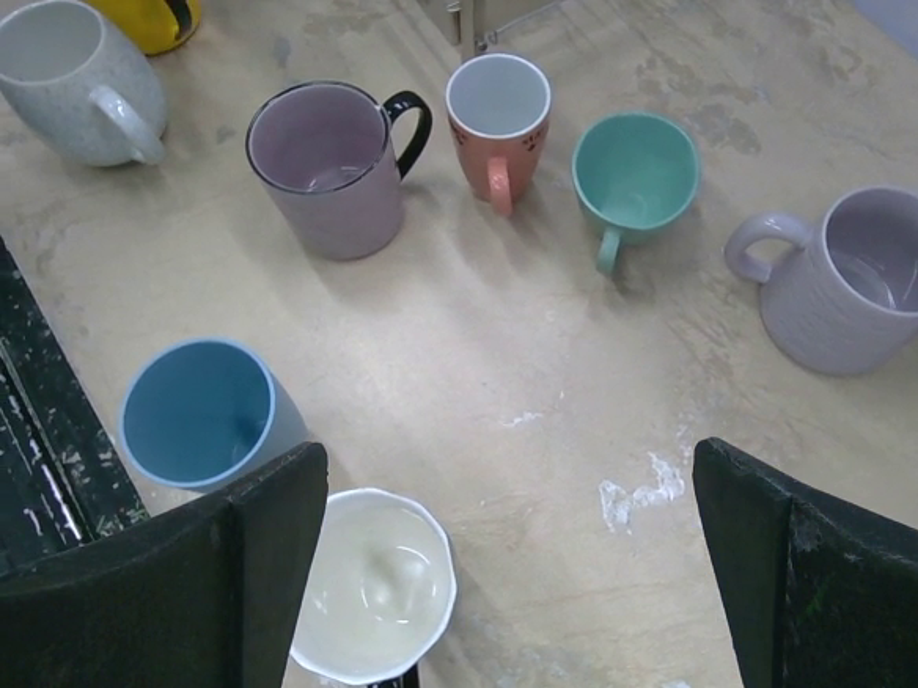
Q: For a robot that picked up the white mug at pixel 79,82, which way would it carry it to reach the pale green mug at pixel 637,165, left or right in the frame?
A: Right
Q: Where the blue mug at pixel 208,415 is the reference, is the pale green mug at pixel 637,165 right or left of it in the photo?
A: Right
Q: With respect to the picture, does the blue mug at pixel 208,415 head down or up to reach the pale green mug at pixel 637,165?
A: Up
Q: If the robot picked up the white mug at pixel 79,82 and carried it over to the blue mug at pixel 208,415, would it move up or down in the image?
A: Down
